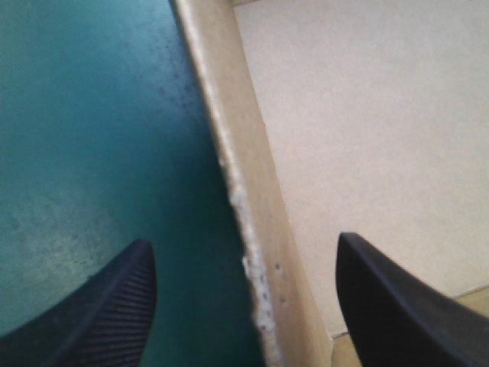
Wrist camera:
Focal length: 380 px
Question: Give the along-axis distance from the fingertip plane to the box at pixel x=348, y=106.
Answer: 3.5 in

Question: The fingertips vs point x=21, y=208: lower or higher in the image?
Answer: lower

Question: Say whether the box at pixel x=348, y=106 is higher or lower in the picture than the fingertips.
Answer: higher

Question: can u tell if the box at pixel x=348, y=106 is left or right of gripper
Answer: right

